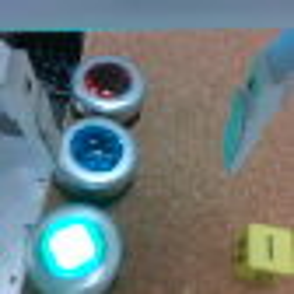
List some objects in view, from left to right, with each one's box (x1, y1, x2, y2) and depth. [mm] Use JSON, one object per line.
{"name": "silver metal plate", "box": [0, 133, 49, 294], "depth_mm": 800}
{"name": "black keyboard", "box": [4, 32, 84, 94], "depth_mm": 2019}
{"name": "yellow cube", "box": [234, 224, 294, 284], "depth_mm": 275}

